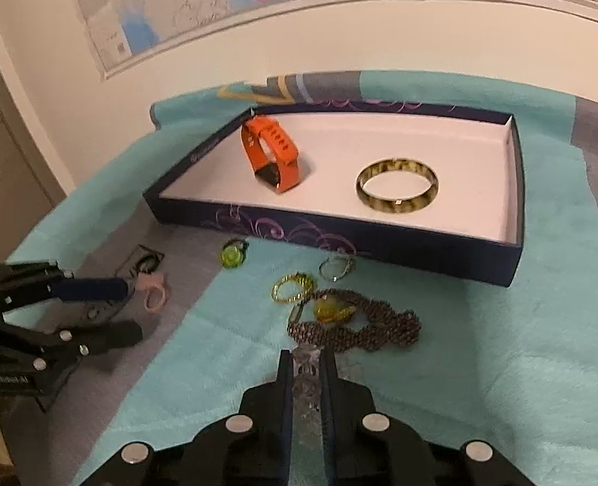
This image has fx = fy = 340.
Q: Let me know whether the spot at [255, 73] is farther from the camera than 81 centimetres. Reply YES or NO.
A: NO
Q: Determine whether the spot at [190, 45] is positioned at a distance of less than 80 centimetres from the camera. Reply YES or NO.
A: YES
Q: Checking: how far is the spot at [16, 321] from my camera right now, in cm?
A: About 25.2 centimetres.
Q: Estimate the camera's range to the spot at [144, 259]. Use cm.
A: The camera is 26.2 centimetres from the spot at [144, 259].
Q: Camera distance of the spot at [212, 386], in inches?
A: Close to 6.4 inches.
